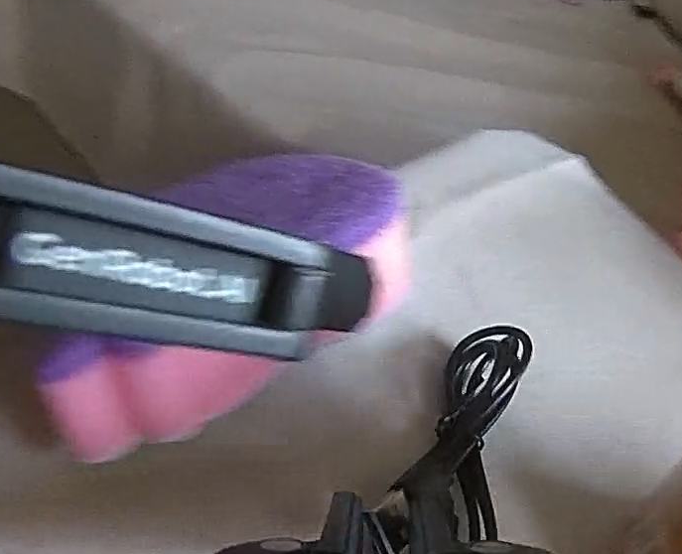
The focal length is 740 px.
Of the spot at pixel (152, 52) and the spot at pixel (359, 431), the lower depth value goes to the spot at pixel (359, 431).
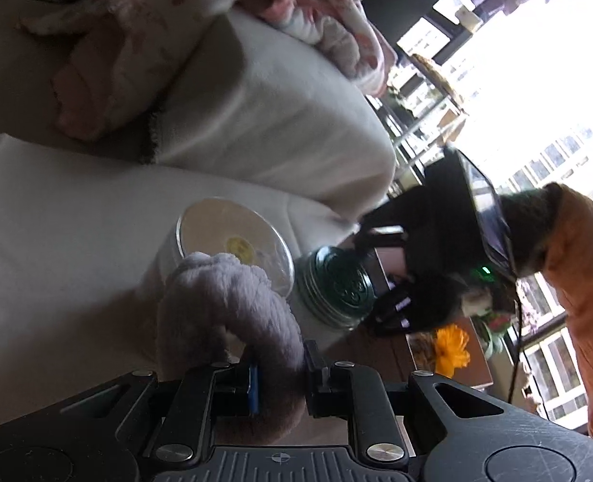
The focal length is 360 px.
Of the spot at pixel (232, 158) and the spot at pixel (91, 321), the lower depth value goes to the spot at pixel (91, 321).
